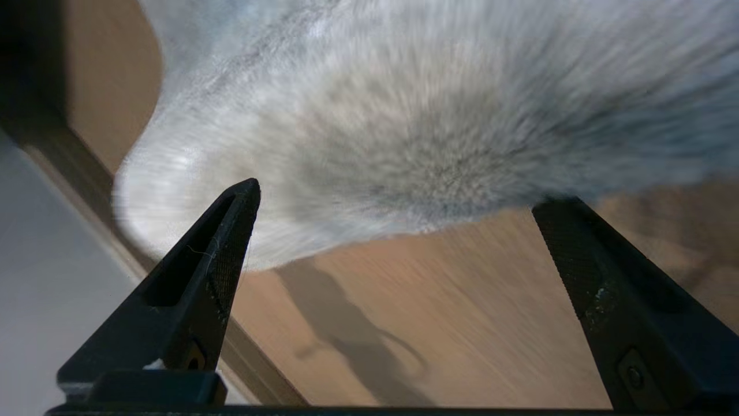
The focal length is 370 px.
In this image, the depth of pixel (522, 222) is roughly 0.21 m.
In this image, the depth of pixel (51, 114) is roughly 0.58 m.
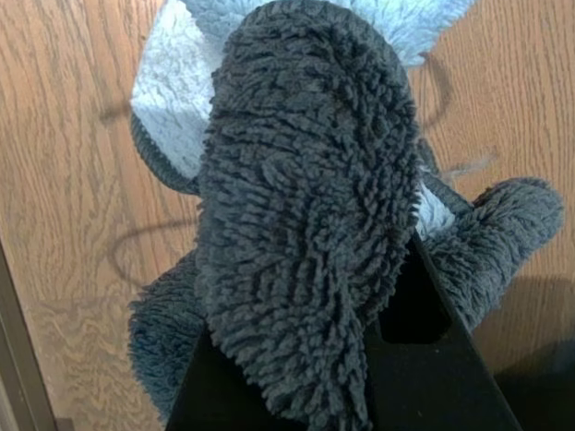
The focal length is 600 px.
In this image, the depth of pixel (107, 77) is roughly 0.46 m.
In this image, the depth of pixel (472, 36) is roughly 0.46 m.
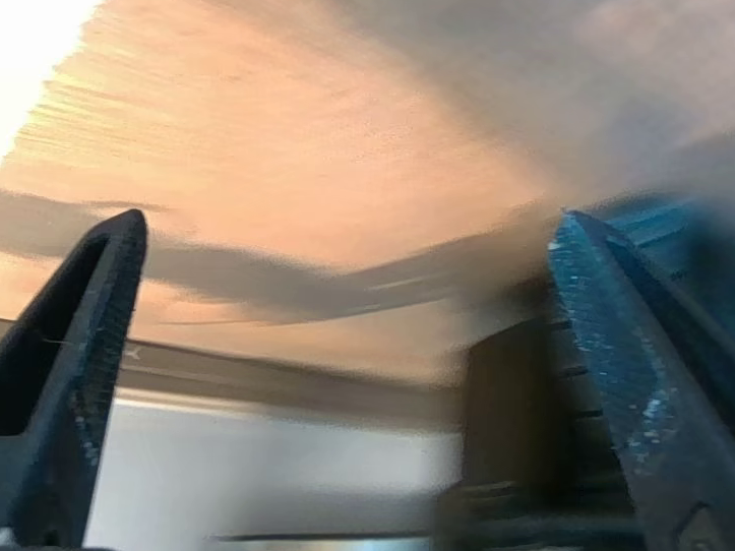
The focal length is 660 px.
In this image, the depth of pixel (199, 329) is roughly 0.76 m.
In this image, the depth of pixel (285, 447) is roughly 0.90 m.
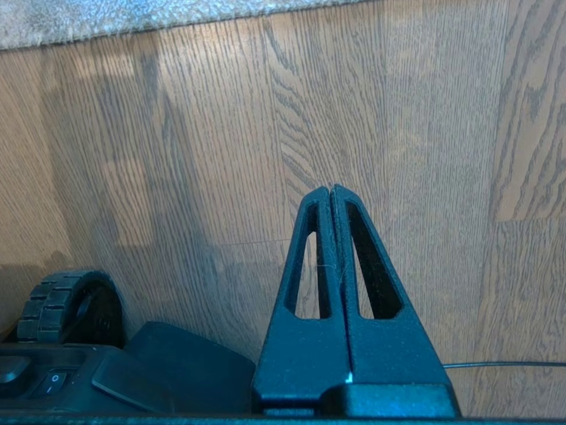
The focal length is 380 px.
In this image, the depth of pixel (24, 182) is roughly 0.51 m.
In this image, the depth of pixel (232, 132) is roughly 0.46 m.
